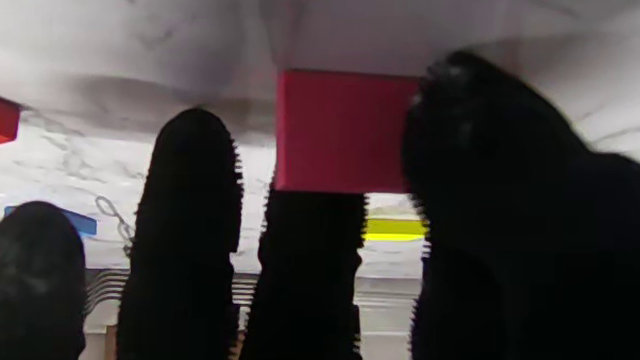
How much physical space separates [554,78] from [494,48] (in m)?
0.019

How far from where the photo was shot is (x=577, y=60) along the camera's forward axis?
9.6cm

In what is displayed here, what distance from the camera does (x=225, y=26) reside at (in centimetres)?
8.0

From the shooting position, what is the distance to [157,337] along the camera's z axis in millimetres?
91

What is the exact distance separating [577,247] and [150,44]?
0.206ft

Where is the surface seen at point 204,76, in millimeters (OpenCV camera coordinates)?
(-20, -18, 98)

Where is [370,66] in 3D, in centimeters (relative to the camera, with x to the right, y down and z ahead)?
(0.8, -1.8, 9.2)

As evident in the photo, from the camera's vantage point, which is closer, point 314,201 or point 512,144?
point 512,144

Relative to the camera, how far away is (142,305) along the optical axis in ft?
0.310

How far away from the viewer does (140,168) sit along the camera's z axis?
164 millimetres

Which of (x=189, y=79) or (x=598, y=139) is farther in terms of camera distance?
(x=598, y=139)

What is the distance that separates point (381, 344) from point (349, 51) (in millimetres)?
735

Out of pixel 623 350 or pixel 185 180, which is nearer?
pixel 623 350

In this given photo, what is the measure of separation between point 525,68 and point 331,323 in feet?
0.178

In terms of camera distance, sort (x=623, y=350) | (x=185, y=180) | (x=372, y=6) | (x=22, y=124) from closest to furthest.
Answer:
1. (x=623, y=350)
2. (x=372, y=6)
3. (x=185, y=180)
4. (x=22, y=124)

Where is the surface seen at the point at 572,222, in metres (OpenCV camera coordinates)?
(0.024, 0.004, 0.058)

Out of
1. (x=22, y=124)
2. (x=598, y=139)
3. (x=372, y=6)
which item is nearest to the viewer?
(x=372, y=6)

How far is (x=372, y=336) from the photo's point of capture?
780mm

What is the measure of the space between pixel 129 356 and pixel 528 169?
0.218ft

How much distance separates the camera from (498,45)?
90mm

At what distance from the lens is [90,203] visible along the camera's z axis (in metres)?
0.219

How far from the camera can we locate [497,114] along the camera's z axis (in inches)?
2.76

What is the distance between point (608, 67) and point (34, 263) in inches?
3.80
